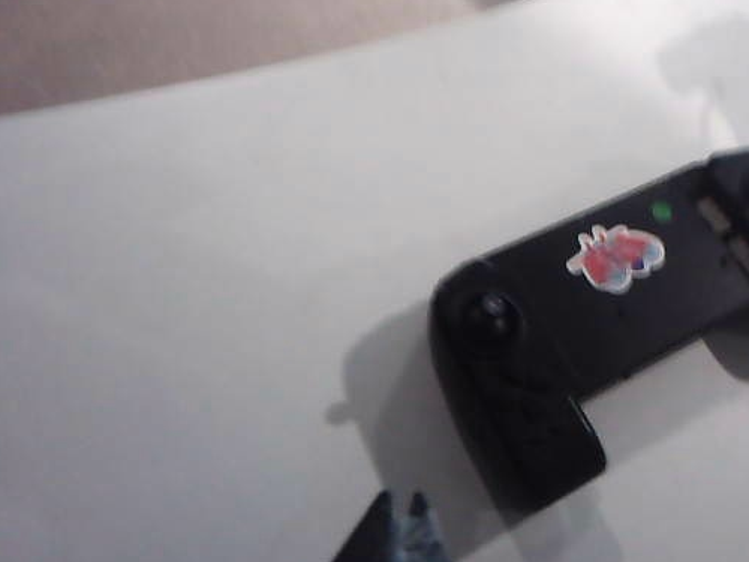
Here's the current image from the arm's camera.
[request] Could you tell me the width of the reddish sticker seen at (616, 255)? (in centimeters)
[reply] 4 cm
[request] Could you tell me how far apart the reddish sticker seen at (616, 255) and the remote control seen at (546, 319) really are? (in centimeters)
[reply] 5 cm
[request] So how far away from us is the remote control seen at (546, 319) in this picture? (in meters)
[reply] 0.31 m
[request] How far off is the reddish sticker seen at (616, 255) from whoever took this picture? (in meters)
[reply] 0.34 m
